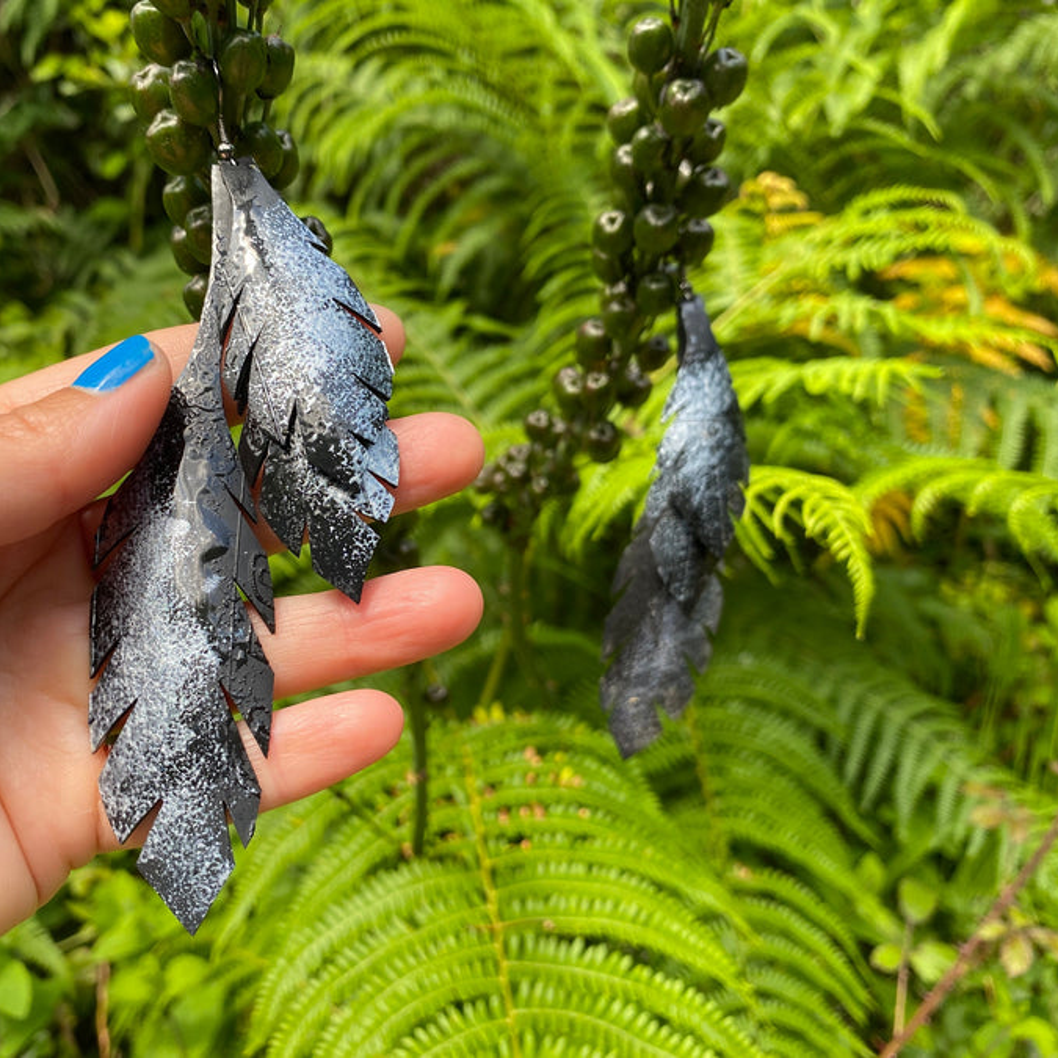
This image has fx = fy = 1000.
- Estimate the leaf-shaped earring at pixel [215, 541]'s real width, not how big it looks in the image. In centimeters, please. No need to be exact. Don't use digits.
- four centimetres
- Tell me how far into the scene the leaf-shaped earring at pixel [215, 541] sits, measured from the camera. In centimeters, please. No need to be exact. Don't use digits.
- seventeen centimetres
